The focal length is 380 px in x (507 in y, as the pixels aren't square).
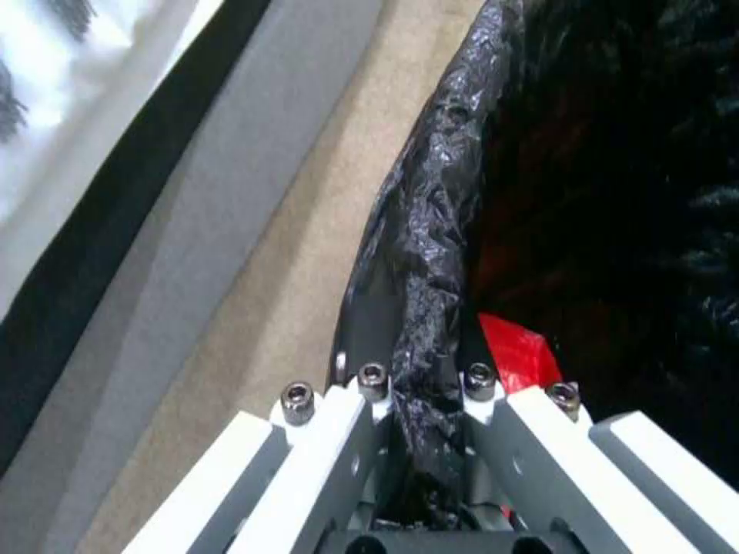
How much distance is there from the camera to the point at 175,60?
0.997ft

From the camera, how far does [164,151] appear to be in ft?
1.156

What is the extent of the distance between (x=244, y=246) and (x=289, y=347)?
13.7 centimetres

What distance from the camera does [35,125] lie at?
21.0cm

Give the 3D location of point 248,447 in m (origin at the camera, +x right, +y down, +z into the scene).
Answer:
(-0.026, 0.026, 0.078)

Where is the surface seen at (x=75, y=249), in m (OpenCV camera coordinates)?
(-0.226, -0.017, 0.284)

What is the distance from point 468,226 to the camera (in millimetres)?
112

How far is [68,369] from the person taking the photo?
362 millimetres

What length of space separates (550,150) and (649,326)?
0.109m

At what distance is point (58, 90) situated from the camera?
0.217m

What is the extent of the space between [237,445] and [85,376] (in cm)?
40.4

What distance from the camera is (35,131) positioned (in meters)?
0.211

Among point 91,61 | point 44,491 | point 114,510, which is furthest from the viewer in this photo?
point 114,510

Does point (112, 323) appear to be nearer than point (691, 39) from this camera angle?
No

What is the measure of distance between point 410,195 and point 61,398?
418 millimetres

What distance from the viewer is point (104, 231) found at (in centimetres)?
30.6

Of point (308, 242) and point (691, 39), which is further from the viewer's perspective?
point (308, 242)

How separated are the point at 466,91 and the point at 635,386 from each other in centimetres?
19.7

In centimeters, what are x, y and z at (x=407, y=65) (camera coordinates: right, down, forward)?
(6.3, -28.6, 66.7)

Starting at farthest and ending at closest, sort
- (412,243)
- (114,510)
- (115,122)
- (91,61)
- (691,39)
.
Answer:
(114,510) → (115,122) → (91,61) → (691,39) → (412,243)

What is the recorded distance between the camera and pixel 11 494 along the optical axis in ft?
1.154

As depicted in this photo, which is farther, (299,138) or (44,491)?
(299,138)
